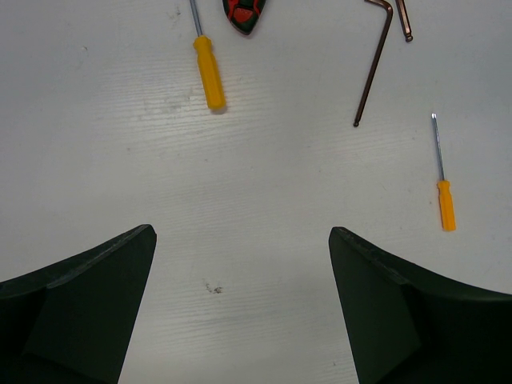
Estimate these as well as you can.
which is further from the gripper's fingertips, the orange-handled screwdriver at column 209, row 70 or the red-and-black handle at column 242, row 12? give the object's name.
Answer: red-and-black handle
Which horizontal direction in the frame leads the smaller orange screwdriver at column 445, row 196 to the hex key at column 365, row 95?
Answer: left
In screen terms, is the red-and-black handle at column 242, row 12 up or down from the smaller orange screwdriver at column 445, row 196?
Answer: up
